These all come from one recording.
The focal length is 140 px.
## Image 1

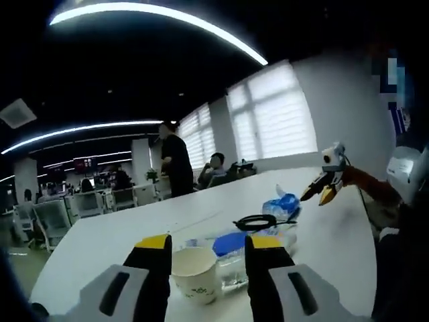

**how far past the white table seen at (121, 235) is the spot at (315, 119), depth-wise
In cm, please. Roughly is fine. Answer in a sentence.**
The depth of the spot at (315, 119) minus the depth of the white table seen at (121, 235) comes out to 126 cm.

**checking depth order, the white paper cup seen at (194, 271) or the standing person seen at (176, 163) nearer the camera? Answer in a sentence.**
In this photo, of the white paper cup seen at (194, 271) and the standing person seen at (176, 163), the one closer to the camera is the white paper cup.

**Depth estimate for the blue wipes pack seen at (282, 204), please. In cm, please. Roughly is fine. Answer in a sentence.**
The estimated depth of the blue wipes pack seen at (282, 204) from the camera is 42 cm.

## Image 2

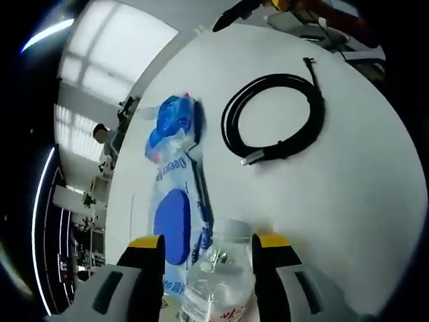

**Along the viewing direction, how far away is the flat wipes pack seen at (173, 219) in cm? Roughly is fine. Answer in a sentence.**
The camera sees the flat wipes pack seen at (173, 219) at a depth of 19 cm.

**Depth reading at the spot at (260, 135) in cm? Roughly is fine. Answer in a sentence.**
The spot at (260, 135) has a depth from the camera of 16 cm.

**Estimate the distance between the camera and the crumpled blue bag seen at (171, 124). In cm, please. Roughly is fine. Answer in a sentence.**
The distance between the lens and the crumpled blue bag seen at (171, 124) is 22 cm.

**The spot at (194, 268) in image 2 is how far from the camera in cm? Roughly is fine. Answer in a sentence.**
From where the picture was taken, the spot at (194, 268) in image 2 is about 10 cm away.

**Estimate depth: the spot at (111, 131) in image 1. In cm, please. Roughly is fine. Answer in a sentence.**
The z-distance from the camera to the spot at (111, 131) in image 1 is 403 cm.

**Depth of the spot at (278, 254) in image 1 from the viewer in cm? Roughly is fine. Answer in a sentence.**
The z-distance from the camera to the spot at (278, 254) in image 1 is 7 cm.

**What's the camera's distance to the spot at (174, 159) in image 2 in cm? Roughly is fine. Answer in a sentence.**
The image puts the spot at (174, 159) in image 2 at a depth of 21 cm.

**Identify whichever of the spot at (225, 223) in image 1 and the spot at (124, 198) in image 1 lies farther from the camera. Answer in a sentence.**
Comparing the spot at (225, 223) in image 1 with the spot at (124, 198) in image 1, the object at greater depth is the spot at (124, 198) in image 1.

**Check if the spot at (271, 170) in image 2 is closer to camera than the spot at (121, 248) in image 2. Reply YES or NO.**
YES

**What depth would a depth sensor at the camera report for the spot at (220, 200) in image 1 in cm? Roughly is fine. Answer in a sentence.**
The spot at (220, 200) in image 1 sits 81 cm from the camera.

